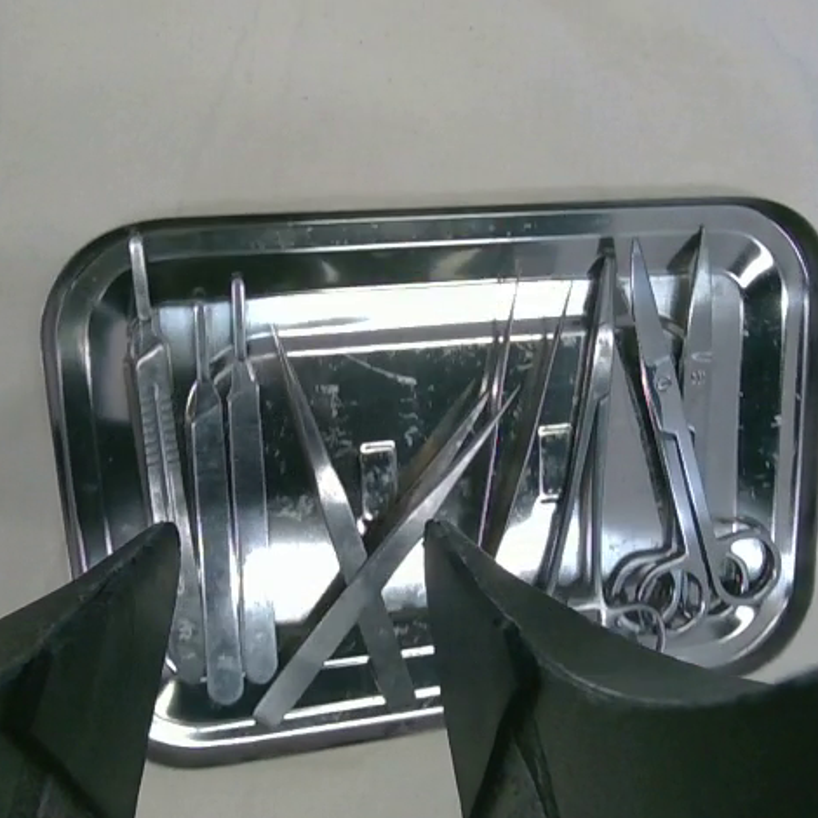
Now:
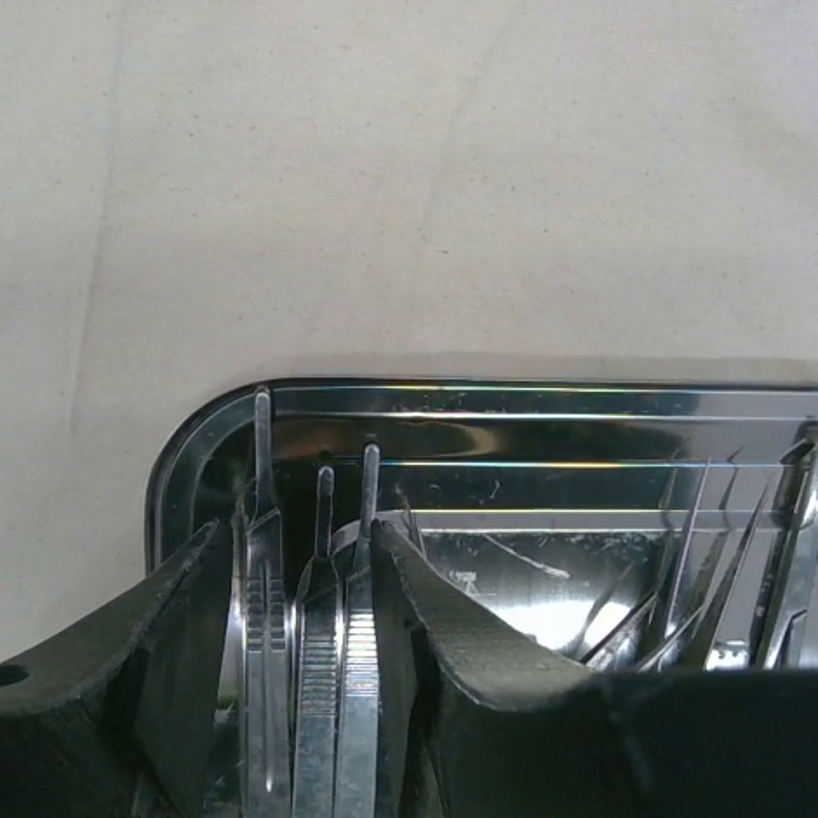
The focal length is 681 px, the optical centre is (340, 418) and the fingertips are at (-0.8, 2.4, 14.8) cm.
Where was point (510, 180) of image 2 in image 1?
[358, 34]
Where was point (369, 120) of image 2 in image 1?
out of view
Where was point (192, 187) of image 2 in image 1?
[76, 41]
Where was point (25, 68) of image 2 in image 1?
out of view
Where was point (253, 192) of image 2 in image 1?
[132, 45]
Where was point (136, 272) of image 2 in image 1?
[30, 122]
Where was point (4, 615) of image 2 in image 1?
out of view
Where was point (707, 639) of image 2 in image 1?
[530, 423]
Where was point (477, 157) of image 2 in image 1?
[328, 14]
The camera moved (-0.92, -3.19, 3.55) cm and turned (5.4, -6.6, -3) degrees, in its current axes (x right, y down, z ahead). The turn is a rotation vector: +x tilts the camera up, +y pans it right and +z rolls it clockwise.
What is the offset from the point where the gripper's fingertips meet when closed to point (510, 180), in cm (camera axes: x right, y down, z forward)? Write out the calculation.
Same point in image 1: (358, 34)
Lens distortion: small
Corrected for the turn = (358, 34) rotated by (-5.4, 6.6, 3) degrees = (452, 114)
Shift in y = 114 - 180 = -66 px
Pixels from centre = 114 - 418 = -304 px
Depth = (focal length × move down - pixels from centre × move ahead) / shift = (681 × (-3.19) - (-304) × 3.55) / (-66) = (-2172.39 - (-1079.2)) / (-66) = -1093.19 / (-66) = 16.6 cm
Right of the camera = (x - centre x) × depth / focal length = (510 - 340) × 16.6 / 681 = 4.1 cm
Down from the camera = (y - centre y) × depth / focal length = (180 - 418) × 16.6 / 681 = -5.8 cm
From the fingertips = (right, down, depth) - fingertips = (4.1, -5.8, 16.6) - (-0.8, 2.4, 14.8) = (4.9, -8.2, 1.8) cm
Between the fingers? no
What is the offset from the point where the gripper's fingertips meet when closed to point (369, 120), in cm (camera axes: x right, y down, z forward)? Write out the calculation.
Same point in image 1: out of view, so can't triangulate
Depth by eye ≈ 16.1 cm
Right of the camera = (x - centre x) × depth / focal length = (369 - 340) × 16.1 / 681 = 0.7 cm
Down from the camera = (y - centre y) × depth / focal length = (120 - 418) × 16.1 / 681 = -7.0 cm
From the fingertips = (right, down, depth) - fingertips = (0.7, -7.0, 16.1) - (-0.8, 2.4, 14.8) = (1.5, -9.4, 1.3) cm
Between the fingers? no
